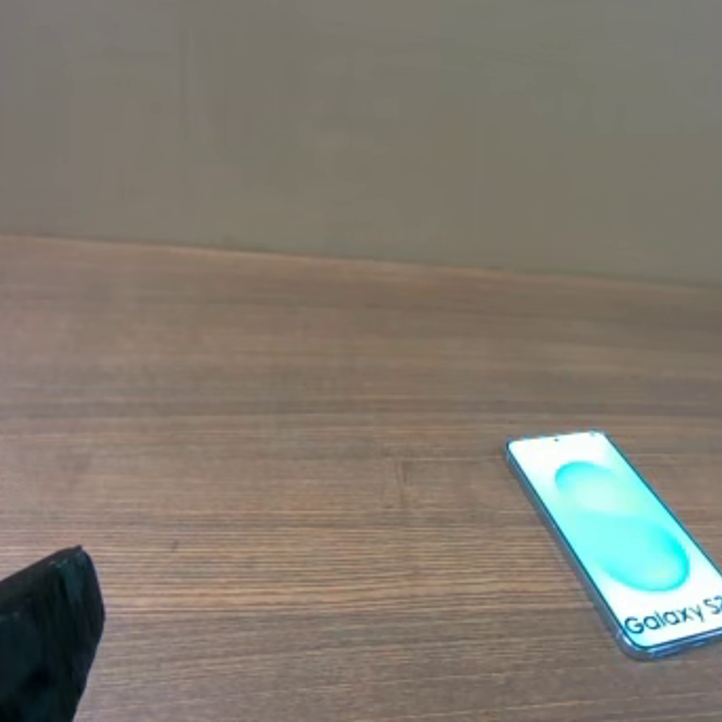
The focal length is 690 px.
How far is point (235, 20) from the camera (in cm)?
50.5
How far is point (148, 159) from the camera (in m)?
0.545
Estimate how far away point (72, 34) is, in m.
0.492
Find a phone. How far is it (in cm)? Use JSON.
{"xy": [668, 602], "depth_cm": 31.7}
